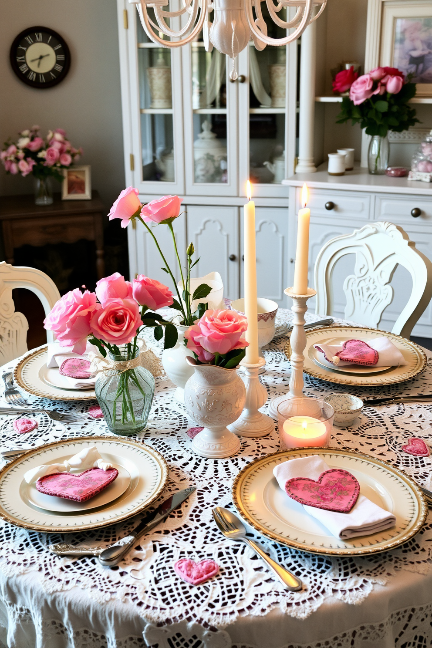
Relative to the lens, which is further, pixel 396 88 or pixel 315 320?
pixel 396 88

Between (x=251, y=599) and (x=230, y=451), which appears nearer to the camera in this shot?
(x=251, y=599)

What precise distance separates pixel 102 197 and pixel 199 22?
2408 mm

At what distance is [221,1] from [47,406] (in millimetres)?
867

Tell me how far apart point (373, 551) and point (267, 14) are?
8.46 ft

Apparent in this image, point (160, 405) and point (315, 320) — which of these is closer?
point (160, 405)

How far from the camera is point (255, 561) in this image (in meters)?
0.81

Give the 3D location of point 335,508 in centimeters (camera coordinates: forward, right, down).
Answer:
(86, 17, 27)

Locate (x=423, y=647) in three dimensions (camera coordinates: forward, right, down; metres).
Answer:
(0.83, 0.29, 0.45)

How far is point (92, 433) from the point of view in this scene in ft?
3.79

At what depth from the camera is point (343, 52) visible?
3.01m

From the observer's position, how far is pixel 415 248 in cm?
166

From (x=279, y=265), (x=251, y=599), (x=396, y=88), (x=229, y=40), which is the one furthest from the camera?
(x=279, y=265)

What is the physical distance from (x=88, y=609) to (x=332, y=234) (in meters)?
2.25

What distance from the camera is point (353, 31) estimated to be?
297cm

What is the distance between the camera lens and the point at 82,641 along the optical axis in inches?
30.9

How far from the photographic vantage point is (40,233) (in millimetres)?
3045

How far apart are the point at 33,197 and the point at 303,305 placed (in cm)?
263

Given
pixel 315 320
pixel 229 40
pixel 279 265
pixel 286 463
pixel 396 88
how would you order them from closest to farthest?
pixel 286 463 < pixel 229 40 < pixel 315 320 < pixel 396 88 < pixel 279 265

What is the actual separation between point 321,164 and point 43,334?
172 cm

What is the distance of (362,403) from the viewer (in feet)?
3.83

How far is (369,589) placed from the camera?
0.76 meters

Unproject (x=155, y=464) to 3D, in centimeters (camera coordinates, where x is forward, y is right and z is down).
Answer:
(101, -10, 24)
